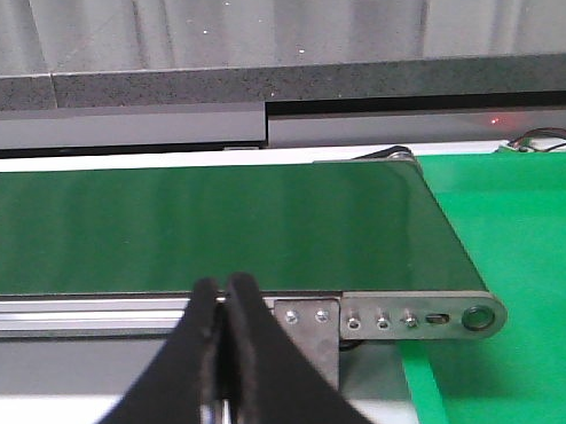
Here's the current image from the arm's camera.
Measured along the approach axis, the fingertips are short of the roller by 14.5 centimeters.
The roller is positioned to the gripper's right.
